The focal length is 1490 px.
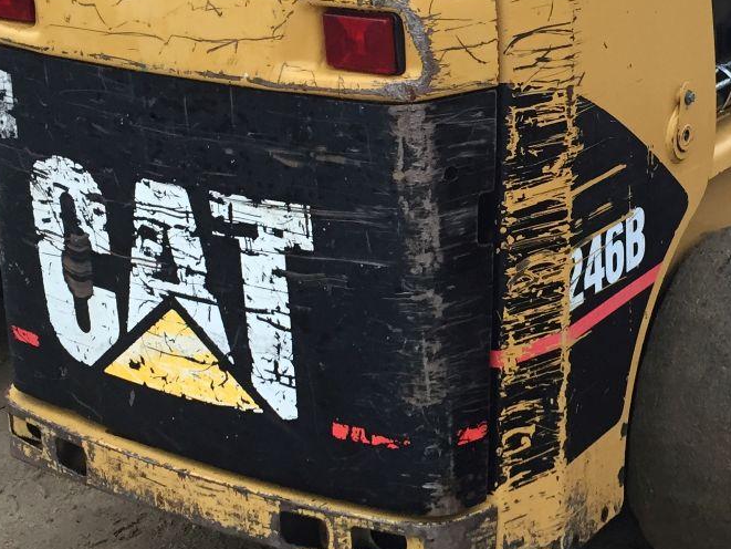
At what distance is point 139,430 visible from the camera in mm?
2844

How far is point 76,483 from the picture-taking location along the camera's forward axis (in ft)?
10.3

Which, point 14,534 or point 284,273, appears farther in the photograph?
point 14,534

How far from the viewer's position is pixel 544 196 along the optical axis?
2447 millimetres

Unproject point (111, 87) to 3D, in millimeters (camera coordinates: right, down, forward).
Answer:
(-437, -325, 2636)

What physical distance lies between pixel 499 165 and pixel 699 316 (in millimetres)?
673

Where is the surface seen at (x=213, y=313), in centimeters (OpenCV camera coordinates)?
(-26, 7, 263)

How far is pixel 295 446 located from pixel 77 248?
56cm

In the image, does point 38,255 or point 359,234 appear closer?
point 359,234

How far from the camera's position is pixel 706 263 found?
2.92 meters

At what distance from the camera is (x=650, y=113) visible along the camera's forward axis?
8.69ft

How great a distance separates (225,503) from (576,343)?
681 mm

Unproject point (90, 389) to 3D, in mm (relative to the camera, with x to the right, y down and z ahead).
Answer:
(-508, 210, 2898)

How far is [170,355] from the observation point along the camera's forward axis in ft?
8.93

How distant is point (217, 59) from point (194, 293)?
0.43m

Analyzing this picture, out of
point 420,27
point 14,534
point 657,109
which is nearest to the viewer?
point 420,27

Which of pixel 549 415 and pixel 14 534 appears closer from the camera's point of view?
pixel 549 415

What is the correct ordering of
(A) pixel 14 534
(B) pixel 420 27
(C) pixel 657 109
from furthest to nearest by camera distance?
(A) pixel 14 534, (C) pixel 657 109, (B) pixel 420 27

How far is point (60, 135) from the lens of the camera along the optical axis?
2756 millimetres

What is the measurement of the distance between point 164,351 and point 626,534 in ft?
4.16

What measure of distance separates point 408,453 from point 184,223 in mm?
552

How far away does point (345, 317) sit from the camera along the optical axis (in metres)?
2.48

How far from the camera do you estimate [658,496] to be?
2886 mm
